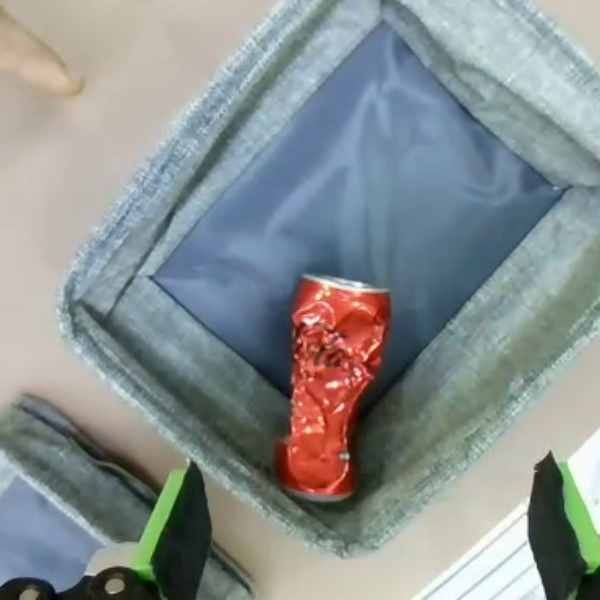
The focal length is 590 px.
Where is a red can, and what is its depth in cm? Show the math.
Location: (330, 386)
Edges: (303, 496), (349, 281)
Span in pixels = sqrt((349 - 303)^2 + (496 - 281)^2) = 220 px
Real span: about 12.1 cm
Distance = focal length * real span / span in pixels = 590 * 12.1 / 220 = 32.5 cm
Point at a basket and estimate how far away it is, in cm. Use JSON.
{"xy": [120, 274], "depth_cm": 31.1}
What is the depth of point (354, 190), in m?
0.340
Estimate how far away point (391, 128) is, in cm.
33.3
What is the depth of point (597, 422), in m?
0.386
